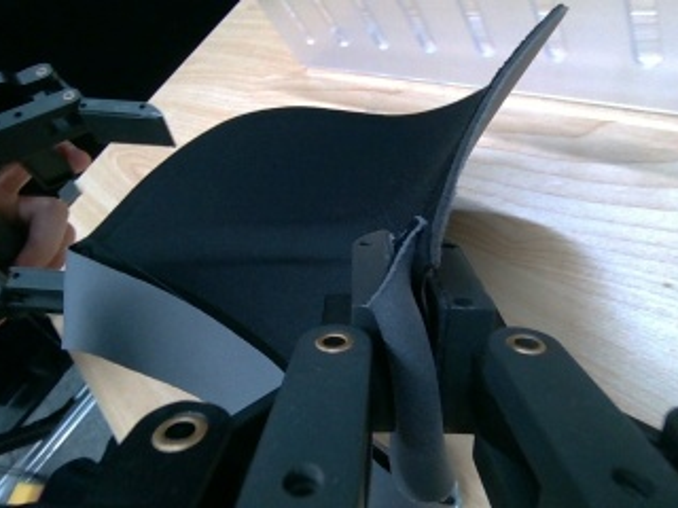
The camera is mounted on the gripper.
[request] Which is the closer of the two, pixel (636,333) or pixel (431,20)?
[reply] pixel (636,333)
[request] Give me the range from the camera to pixel (649,236). I need it in millimeters.
[reply] 170 mm
[request] Depth of pixel (524,157) from the viewer (millimeters)?
[reply] 218 mm
[request] closest to cam between pixel (293,64) and pixel (37,121)?
[reply] pixel (37,121)
[request] Looking at this photo, what's the depth of pixel (382,94) (millimeters)?
[reply] 302 mm
[request] how far between pixel (293,64) and pixel (431,20)
I need it in millimeters.
[reply] 181 mm
